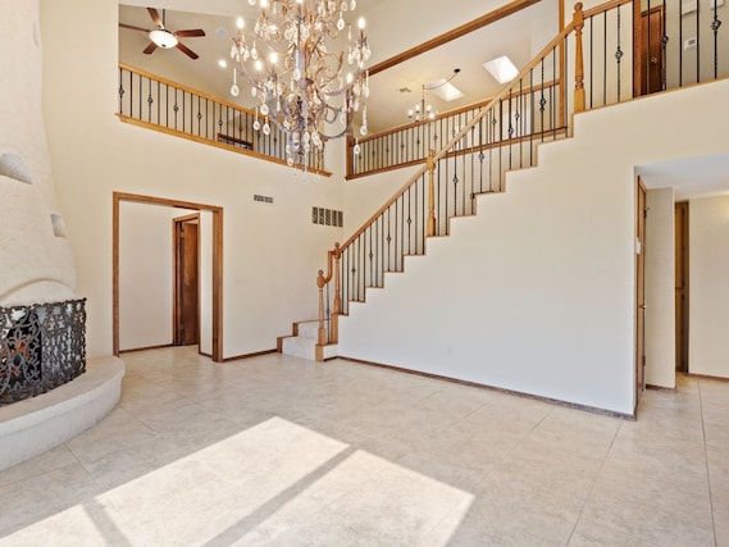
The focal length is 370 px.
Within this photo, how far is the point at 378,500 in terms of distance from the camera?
2120mm

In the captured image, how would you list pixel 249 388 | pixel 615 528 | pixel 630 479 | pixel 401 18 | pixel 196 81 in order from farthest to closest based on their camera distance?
pixel 196 81, pixel 401 18, pixel 249 388, pixel 630 479, pixel 615 528

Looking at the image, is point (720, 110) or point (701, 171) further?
point (701, 171)

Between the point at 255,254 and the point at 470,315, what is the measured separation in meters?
3.39

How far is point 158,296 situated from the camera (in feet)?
21.5

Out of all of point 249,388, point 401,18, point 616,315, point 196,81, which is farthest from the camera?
point 196,81

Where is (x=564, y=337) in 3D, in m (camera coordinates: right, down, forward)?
(1.97, 0.64, 3.68)

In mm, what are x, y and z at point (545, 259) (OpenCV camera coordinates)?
(1836, -141, 3791)

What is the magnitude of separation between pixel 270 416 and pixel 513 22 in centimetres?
618

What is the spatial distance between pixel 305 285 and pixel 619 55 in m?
5.16

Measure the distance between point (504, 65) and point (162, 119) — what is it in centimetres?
663

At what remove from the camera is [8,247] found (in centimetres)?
262

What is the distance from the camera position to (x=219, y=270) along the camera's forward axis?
17.5 feet

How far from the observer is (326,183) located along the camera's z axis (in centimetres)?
695

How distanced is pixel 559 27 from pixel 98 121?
5764mm

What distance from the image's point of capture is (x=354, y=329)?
5517 mm

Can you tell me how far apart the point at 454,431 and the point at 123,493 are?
2.35m

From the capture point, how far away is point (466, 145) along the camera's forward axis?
598 cm

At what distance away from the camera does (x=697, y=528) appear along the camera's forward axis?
1.91m

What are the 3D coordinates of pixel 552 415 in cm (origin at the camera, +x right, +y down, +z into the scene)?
(174, 132, 345)

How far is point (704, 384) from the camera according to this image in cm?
442

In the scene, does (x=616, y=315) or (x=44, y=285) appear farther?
(x=616, y=315)

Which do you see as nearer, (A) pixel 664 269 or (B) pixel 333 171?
(A) pixel 664 269
